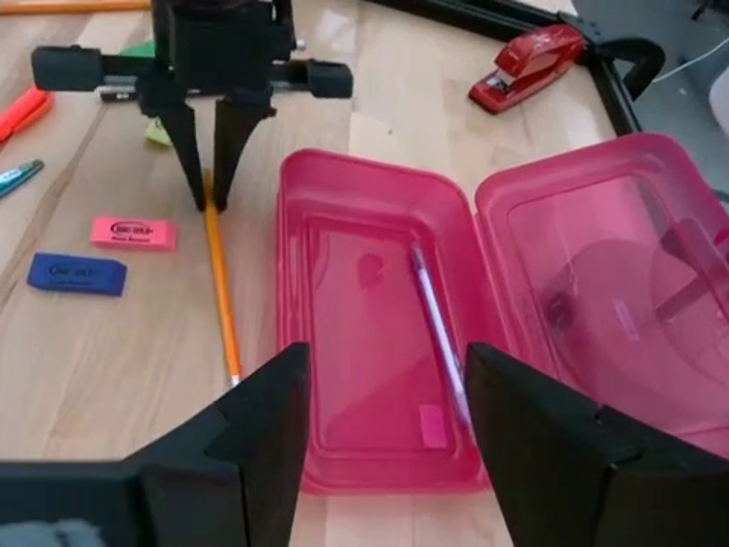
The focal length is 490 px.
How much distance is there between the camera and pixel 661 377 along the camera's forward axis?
0.310 m

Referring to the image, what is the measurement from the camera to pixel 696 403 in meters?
0.281

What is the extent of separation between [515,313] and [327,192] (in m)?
0.157

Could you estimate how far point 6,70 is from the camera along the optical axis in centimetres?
35.1

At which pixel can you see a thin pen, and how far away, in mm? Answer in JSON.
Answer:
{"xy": [439, 338], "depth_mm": 323}

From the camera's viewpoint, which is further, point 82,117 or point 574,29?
point 574,29

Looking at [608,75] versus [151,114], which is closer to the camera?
[151,114]

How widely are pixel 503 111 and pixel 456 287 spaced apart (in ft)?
0.836

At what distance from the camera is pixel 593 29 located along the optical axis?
0.627 meters

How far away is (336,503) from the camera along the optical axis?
9.99 inches

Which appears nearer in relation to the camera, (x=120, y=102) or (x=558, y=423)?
(x=558, y=423)

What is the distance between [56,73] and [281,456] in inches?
10.69

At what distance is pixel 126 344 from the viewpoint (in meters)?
0.266

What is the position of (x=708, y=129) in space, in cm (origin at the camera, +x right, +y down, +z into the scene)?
(166.6, -69.7, 245.8)

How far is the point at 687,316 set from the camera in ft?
1.055

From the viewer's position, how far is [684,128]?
2.396m

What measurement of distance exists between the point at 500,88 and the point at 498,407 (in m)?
0.478

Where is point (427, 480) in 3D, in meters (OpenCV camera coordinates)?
(0.034, 0.113, 0.269)
